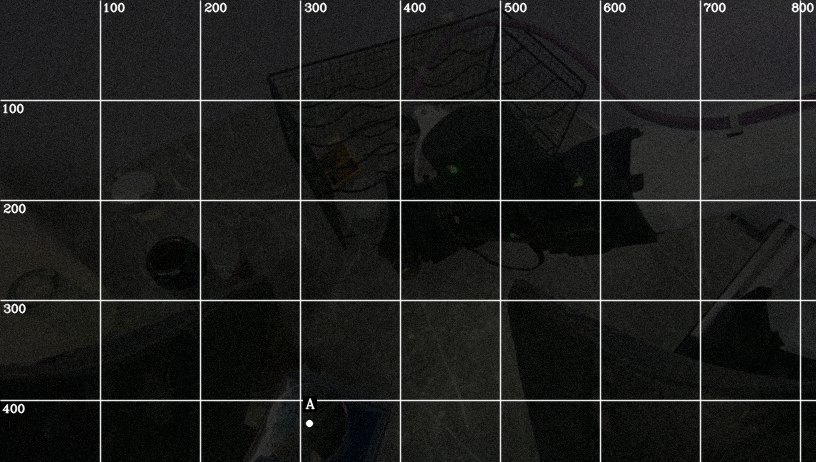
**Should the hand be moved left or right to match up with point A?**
left

